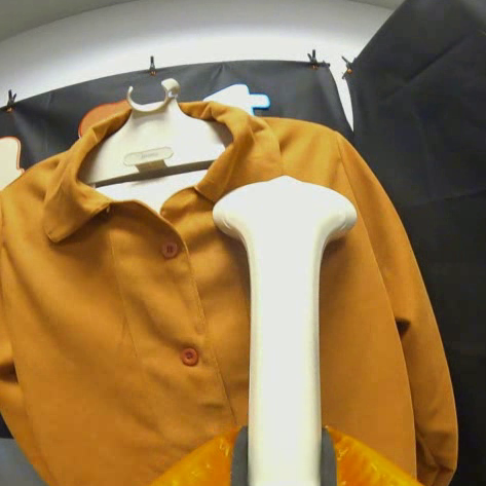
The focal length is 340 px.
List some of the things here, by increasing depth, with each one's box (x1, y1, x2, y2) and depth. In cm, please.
- white clothes hanger: [78, 78, 232, 212]; 28.4 cm
- blue letter: [203, 83, 271, 115]; 88.6 cm

